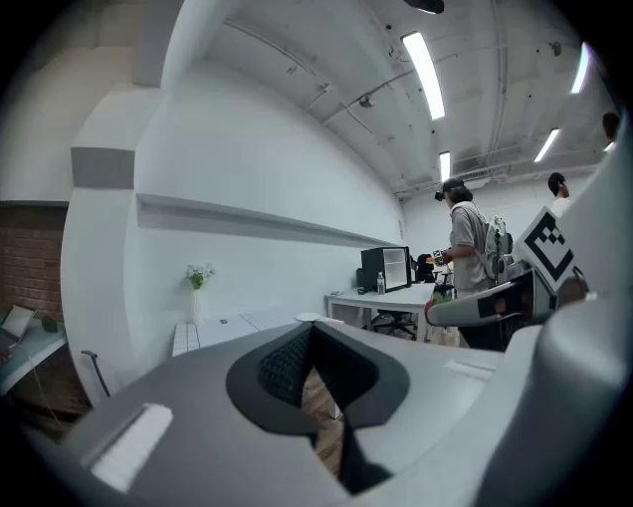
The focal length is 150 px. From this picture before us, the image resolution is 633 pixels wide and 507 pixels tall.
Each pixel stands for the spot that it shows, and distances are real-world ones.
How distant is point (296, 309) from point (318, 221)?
84.7 cm

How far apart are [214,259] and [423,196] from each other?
5762 mm

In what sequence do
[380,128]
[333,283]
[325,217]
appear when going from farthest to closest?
[380,128] > [333,283] > [325,217]

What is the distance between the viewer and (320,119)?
5.770 feet

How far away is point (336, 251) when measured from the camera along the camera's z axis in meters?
1.854

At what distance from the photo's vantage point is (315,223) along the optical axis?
1.383m

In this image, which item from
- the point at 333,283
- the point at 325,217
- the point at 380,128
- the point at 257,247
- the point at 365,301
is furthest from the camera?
the point at 380,128

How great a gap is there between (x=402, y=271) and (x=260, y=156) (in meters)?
1.841

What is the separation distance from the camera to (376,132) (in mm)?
2256

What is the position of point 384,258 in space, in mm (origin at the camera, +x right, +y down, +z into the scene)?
(710, 53, 1484)

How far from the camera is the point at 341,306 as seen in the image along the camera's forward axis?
178.5 centimetres

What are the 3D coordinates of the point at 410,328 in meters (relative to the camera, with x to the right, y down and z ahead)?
(1.446, 1.156, 1.959)

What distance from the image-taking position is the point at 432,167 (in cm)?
309.2

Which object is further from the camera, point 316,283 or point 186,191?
point 316,283

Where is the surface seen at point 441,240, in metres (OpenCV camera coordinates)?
(3.890, -0.393, 3.883)

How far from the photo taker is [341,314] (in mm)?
1780

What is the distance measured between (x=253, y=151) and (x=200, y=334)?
48.80 inches

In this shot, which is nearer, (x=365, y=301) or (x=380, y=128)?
(x=365, y=301)

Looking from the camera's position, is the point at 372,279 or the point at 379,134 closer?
the point at 372,279

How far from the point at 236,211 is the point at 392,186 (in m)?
4.433

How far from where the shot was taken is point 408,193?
4289 millimetres

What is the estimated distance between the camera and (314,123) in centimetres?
164.6

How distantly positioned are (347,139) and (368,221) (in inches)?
59.93
